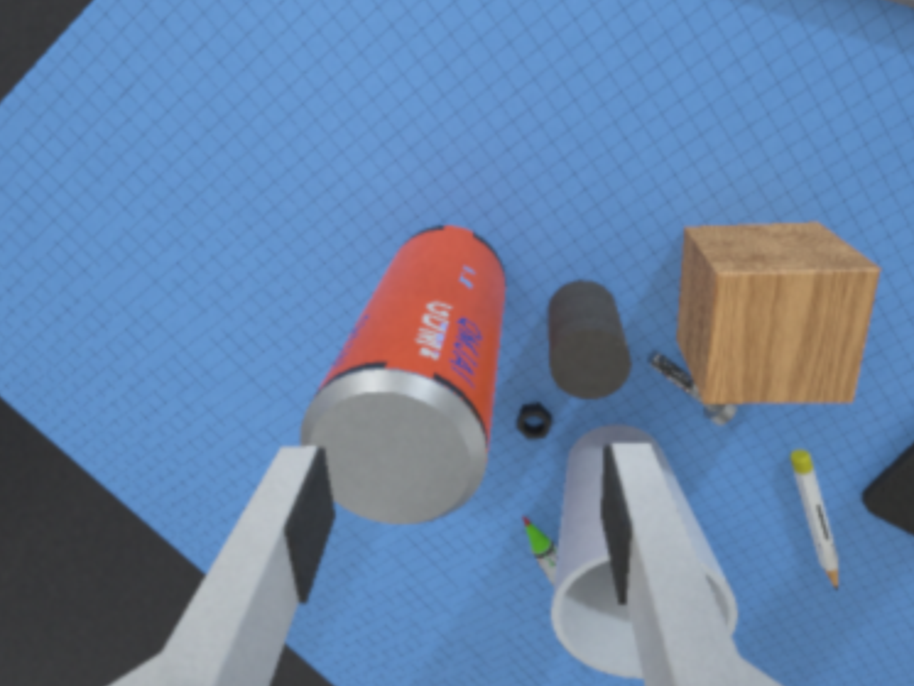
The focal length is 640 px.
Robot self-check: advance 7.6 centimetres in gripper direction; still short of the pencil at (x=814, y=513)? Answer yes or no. Yes
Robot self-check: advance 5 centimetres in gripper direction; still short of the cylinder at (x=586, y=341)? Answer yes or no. Yes
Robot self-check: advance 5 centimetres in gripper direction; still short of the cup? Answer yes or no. Yes
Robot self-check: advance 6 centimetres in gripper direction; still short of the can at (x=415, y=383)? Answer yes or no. No
